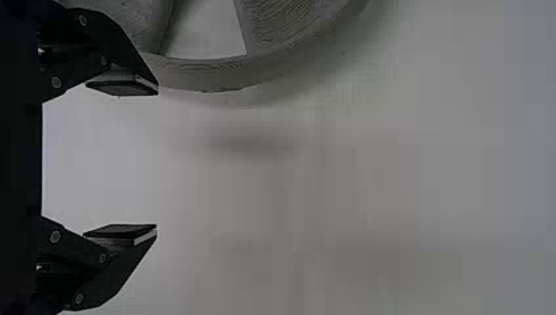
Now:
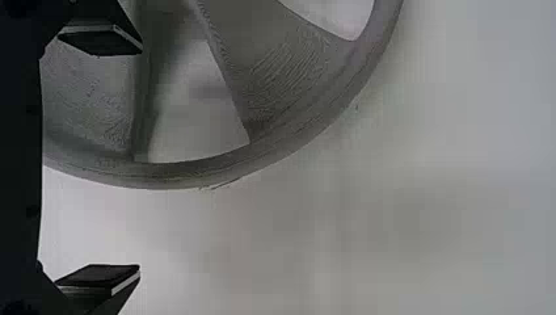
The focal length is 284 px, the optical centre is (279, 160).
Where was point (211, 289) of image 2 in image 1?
[199, 191]
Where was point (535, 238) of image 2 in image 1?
[485, 185]
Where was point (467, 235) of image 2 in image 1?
[427, 175]
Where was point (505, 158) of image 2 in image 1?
[467, 114]
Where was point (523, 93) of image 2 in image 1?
[487, 62]
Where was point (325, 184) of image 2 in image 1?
[310, 114]
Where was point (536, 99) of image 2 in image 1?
[498, 68]
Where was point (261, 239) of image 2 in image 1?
[249, 154]
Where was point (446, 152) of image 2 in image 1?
[417, 102]
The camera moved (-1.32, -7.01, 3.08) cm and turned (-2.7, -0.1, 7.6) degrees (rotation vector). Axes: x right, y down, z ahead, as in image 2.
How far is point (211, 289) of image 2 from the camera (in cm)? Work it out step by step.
Same point in image 1: (199, 191)
Lens distortion: small
With the camera's turn undone = (199, 191) rotated by (2.7, 0.1, -7.6) degrees = (204, 188)
Shift in y = 188 − 289 = -101 px
Pixels from centre = 188 − 160 = 28 px
Depth = (focal length × move down − pixels from centre × move ahead) ÷ shift = (284 × (-7.01) − 28 × 3.08) ÷ (-101) = (-1990.84 − 86.24) ÷ (-101) = -2077.08 ÷ (-101) = 20.6 cm
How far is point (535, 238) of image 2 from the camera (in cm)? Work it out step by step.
Same point in image 1: (485, 185)
Lens distortion: small
With the camera's turn undone = (485, 185) rotated by (2.7, 0.1, -7.6) degrees = (486, 144)
Shift in y = 144 − 238 = -94 px
Pixels from centre = 144 − 160 = -16 px
Depth = (focal length × move down − pixels from centre × move ahead) ÷ shift = (284 × (-7.01) − (-16) × 3.08) ÷ (-94) = (-1990.84 − (-49.28)) ÷ (-94) = -1941.56 ÷ (-94) = 20.7 cm
